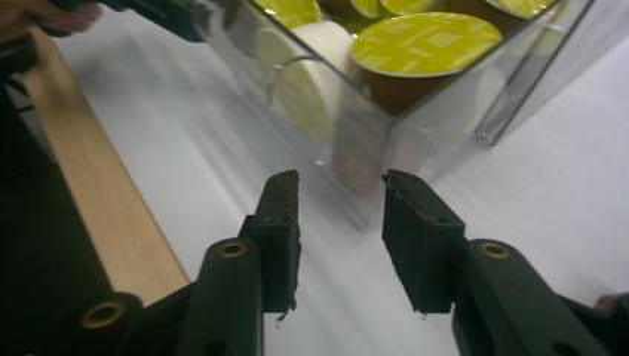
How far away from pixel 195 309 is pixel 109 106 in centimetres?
25.0

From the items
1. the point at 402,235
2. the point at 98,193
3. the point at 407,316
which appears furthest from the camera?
the point at 98,193

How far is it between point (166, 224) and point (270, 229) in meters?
0.14

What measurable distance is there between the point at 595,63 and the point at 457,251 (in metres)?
0.24

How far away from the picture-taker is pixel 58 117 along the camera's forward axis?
0.27 meters

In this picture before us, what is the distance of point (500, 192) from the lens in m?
0.18

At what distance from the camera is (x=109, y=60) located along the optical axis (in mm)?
275

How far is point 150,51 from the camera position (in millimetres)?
276

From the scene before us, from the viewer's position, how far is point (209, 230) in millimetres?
189

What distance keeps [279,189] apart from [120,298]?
0.151ft

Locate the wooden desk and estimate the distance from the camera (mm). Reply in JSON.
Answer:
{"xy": [110, 223], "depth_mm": 219}

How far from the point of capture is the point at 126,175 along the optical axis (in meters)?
0.23

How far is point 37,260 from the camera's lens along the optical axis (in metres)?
0.22

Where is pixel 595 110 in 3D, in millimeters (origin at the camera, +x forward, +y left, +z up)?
(206, -182, 44)

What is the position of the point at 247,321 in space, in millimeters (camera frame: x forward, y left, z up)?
(52, 11, -23)

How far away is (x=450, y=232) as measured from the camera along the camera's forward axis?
0.07m

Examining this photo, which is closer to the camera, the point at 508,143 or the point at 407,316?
the point at 407,316

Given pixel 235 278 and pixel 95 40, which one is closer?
pixel 235 278
